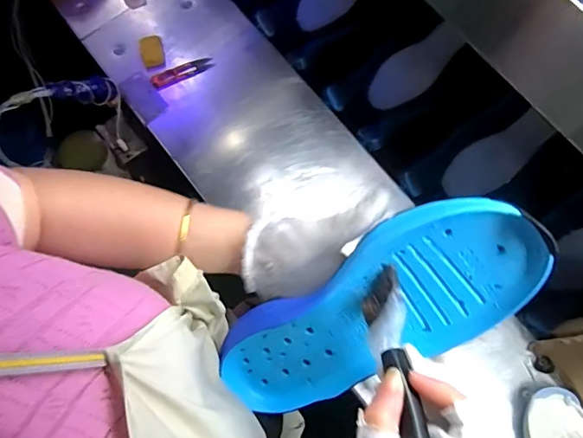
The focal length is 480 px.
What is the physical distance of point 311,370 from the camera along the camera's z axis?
38.7 centimetres

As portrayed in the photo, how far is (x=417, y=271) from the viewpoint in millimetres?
327

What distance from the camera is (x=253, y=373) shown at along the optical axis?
0.401 m

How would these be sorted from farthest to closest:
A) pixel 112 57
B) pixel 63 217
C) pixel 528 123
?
pixel 112 57 → pixel 528 123 → pixel 63 217

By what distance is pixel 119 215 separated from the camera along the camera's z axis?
1.245 ft

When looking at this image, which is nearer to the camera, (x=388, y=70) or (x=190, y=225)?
(x=190, y=225)

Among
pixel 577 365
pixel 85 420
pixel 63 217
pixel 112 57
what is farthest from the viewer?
pixel 112 57

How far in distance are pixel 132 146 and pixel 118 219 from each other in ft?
1.540

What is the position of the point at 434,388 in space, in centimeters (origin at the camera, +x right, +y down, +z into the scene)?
(8.3, 9.8, 28.0)

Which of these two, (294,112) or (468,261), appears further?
(294,112)

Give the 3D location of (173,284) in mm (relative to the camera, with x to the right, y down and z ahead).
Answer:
(-83, 46, 342)

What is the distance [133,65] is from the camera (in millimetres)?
789

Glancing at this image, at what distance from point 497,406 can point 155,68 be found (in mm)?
708

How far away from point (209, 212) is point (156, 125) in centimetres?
42.0

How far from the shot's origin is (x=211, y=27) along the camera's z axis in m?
0.819

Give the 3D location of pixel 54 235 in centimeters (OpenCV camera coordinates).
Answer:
(-17.7, 1.2, 36.3)

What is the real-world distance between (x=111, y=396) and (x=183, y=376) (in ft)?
0.156

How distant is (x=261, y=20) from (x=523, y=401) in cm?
73.6

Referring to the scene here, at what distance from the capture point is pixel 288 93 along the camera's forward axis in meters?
0.776

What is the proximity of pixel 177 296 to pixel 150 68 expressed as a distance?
550 mm

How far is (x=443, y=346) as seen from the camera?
1.125 feet

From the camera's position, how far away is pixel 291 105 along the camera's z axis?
76.7 cm
